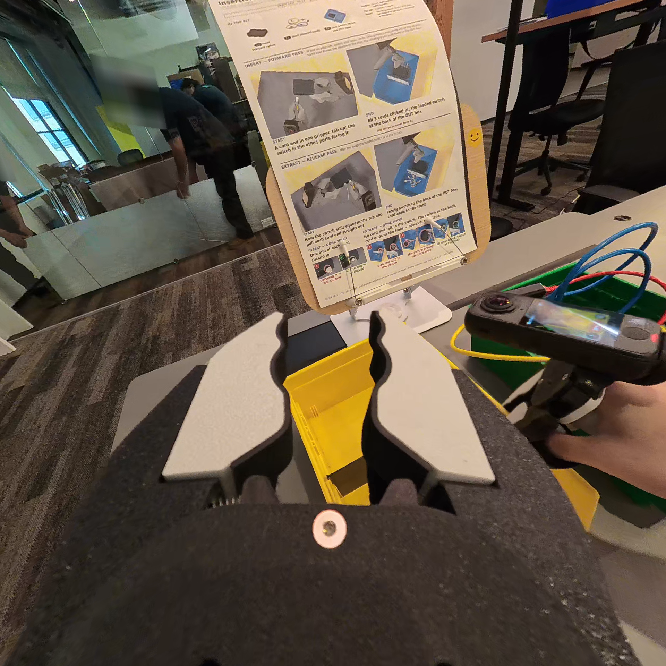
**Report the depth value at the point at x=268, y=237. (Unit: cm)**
304.2

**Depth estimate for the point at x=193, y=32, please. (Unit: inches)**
151.5

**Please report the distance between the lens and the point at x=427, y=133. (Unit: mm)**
403

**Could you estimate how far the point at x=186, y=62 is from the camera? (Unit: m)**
4.068

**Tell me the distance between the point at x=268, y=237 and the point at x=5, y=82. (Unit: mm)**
5235

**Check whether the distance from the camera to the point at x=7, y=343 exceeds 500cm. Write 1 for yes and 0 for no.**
0

